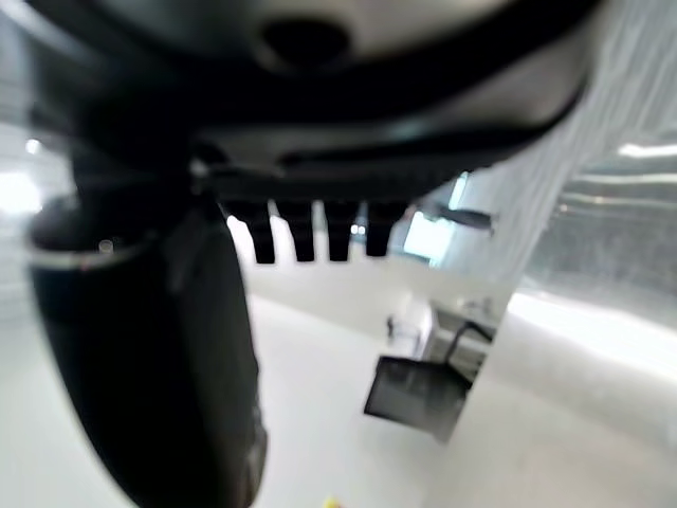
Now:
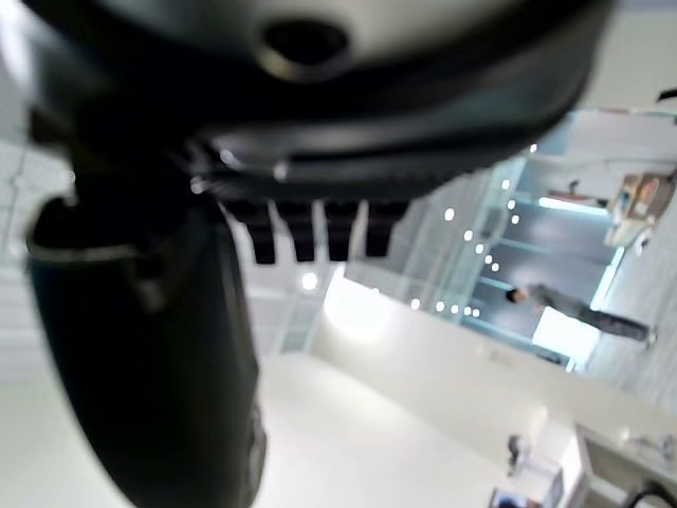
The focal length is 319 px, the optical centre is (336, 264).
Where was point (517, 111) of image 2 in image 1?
on the gripper
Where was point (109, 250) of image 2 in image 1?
on the gripper
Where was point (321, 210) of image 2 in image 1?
on the gripper
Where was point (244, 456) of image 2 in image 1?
on the gripper
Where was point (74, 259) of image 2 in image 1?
on the gripper
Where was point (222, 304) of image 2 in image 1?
on the gripper
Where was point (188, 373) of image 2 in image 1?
on the gripper
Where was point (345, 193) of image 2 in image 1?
on the gripper
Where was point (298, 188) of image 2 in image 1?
on the gripper
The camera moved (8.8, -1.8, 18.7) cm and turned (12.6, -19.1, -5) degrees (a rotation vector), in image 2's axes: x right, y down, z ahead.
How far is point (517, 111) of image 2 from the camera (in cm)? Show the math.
Match in image 1: it moves with the camera, so can't triangulate
Estimated depth ≈ 5.1 cm
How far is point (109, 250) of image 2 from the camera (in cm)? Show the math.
Match in image 1: it moves with the camera, so can't triangulate
Estimated depth ≈ 5.2 cm
